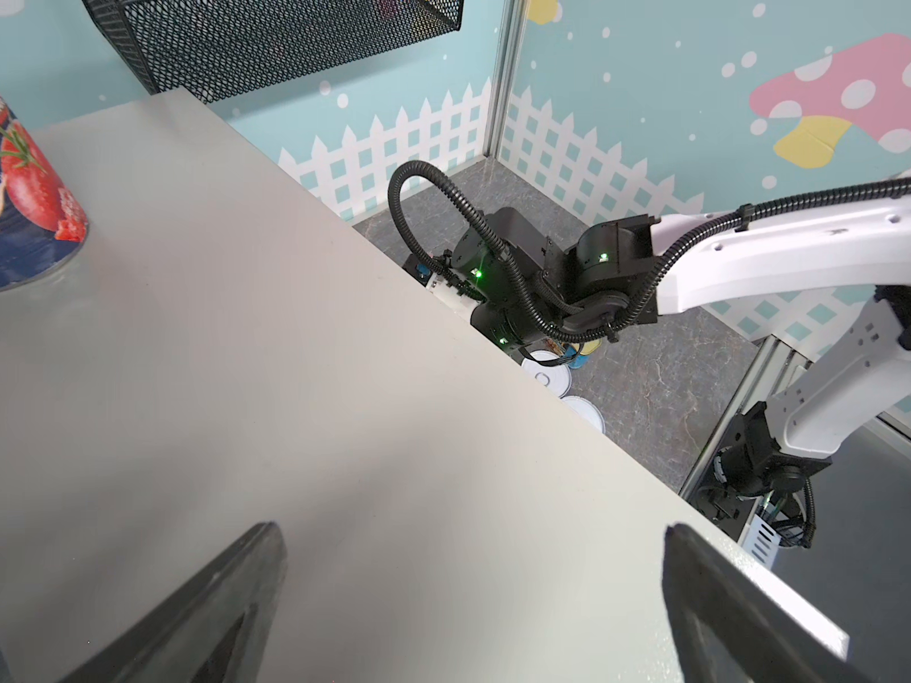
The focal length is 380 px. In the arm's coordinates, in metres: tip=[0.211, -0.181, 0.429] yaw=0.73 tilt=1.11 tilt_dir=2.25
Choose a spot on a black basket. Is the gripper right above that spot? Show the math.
Black basket: at (221, 48)
Where the gripper would land: (446, 582)
Gap right in the picture: about -0.210 m
Gap up in the picture: about 0.369 m
Picture right, in the arm's axes = (cos(yaw), sin(yaw)) = (cos(0.73), sin(0.73)) = (0.745, 0.667)
Picture up, in the arm's axes = (-sin(yaw), cos(yaw)) = (-0.667, 0.745)
Move = gap right * picture right + gap up * picture up = -0.210 * (0.745, 0.667) + 0.369 * (-0.667, 0.745) = (-0.403, 0.135) m
Target = tip + move = (0.211, -0.181) + (-0.403, 0.135) = (-0.192, -0.046) m
Distance to move = sqrt((-0.403)^2 + 0.135^2) = 0.425 m
Lined up (within 0.02 m)? 0.425 >= 0.02, so no
